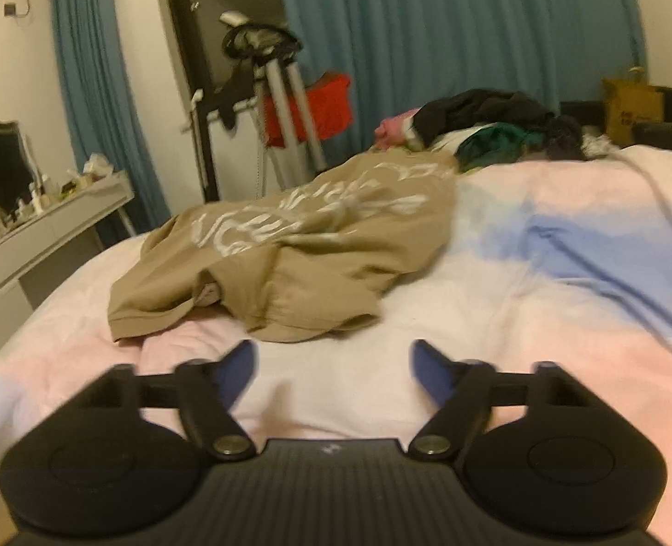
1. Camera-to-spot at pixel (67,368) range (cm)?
25.5cm
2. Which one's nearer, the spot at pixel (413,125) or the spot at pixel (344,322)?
the spot at pixel (344,322)
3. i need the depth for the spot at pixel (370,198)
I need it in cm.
29.7cm
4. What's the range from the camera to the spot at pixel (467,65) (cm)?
112.8cm
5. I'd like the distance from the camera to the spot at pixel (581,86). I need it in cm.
103.2cm
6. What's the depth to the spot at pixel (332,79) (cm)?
96.1cm
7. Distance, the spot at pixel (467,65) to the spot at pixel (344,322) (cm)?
135.0cm
